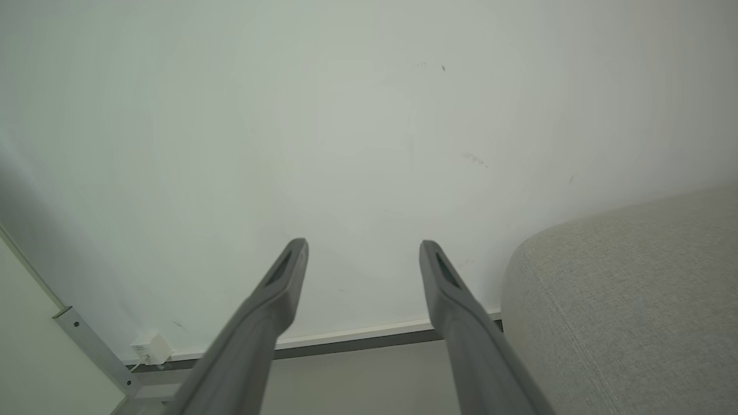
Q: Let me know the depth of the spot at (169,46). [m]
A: 0.526 m.
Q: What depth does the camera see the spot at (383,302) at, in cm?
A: 68.5 cm.
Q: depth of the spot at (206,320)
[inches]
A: 31.3 in.
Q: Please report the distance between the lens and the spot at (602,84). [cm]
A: 45.5 cm.
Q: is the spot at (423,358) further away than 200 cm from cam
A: No.
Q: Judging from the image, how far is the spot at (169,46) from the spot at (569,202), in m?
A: 0.799 m.
